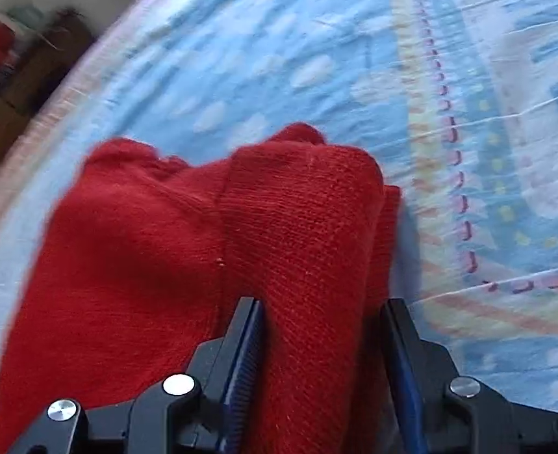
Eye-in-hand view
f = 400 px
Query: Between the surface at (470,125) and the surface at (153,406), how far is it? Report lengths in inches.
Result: 6.1 inches
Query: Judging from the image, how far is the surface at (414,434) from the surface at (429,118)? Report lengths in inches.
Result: 5.5 inches
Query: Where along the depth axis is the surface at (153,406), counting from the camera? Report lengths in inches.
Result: 2.9 inches
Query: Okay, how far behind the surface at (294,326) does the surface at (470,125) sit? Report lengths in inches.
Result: 1.8 inches
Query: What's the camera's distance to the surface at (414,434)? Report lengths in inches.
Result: 2.7 inches
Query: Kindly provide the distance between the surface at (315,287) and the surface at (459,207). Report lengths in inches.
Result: 2.6 inches
